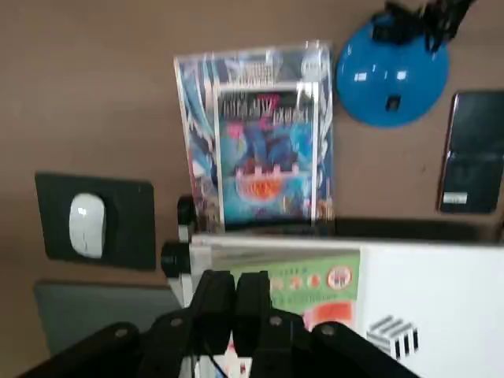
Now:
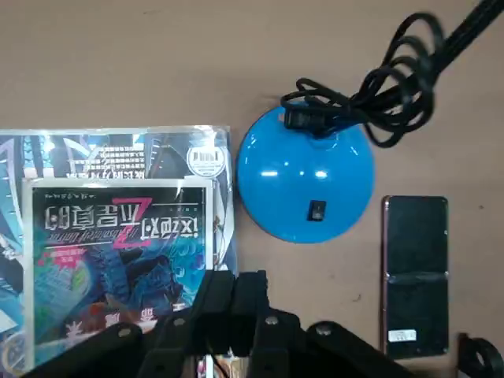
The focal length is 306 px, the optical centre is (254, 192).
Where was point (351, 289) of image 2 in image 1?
[418, 162]
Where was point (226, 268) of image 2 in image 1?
[326, 144]
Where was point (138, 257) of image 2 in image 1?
[272, 135]
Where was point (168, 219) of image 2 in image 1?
[289, 111]
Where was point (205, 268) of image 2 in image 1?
[312, 143]
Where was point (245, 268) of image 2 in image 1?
[339, 145]
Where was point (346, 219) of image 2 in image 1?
[418, 109]
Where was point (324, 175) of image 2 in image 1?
[403, 76]
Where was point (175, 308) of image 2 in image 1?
[293, 168]
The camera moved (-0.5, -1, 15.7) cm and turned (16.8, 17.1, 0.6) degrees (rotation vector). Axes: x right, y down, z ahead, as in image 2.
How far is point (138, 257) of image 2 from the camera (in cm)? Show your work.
In image 1: (272, 135)
Lens distortion: small
Without the rotation = (272, 135) rotated by (-16.8, -17.1, -0.6) degrees = (179, 226)
Disparity in x = 179 - 138 = 41 px
Pixels from centre = 179 - 254 = -75 px
Depth = (focal length * move right - pixels from centre * move ahead) / disparity = (306 * (-0.5) - (-75) * 15.7) / 41 = (-153 - (-1177.5)) / 41 = 1024.5 / 41 = 25.0 cm
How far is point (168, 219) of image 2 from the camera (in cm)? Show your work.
In image 1: (289, 111)
Lens distortion: small
Without the rotation = (289, 111) rotated by (-16.8, -17.1, -0.6) degrees = (196, 203)
Disparity in x = 196 - 168 = 28 px
Pixels from centre = 196 - 254 = -58 px
Depth = (focal length * move right - pixels from centre * move ahead) / disparity = (306 * (-0.5) - (-58) * 15.7) / 28 = (-153 - (-910.6)) / 28 = 757.6 / 28 = 27.1 cm
